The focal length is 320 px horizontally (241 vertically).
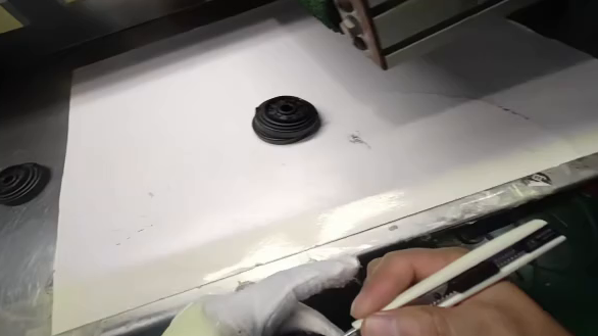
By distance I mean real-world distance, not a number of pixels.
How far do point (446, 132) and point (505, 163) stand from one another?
0.054 meters

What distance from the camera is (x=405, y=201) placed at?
28.4 cm

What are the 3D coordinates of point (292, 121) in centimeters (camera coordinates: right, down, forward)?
(-0.7, -6.1, 30.6)

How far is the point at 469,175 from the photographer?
0.287m

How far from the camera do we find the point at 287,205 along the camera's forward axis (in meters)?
0.293

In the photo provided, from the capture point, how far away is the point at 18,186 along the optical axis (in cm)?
32.8

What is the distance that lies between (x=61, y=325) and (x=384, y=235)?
27.1 centimetres

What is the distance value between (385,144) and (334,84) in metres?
0.111

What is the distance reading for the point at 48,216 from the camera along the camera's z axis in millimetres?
321

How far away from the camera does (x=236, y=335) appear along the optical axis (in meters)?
0.171

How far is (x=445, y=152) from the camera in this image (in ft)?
0.979

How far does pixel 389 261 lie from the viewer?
196 millimetres

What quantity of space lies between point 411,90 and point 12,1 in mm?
600

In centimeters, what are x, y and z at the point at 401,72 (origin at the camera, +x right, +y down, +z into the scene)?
(11.1, -14.0, 34.6)

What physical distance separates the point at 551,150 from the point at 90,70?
598 millimetres

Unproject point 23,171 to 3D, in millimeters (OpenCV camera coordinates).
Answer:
(-311, 6, 334)

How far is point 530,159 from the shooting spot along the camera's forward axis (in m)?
0.287
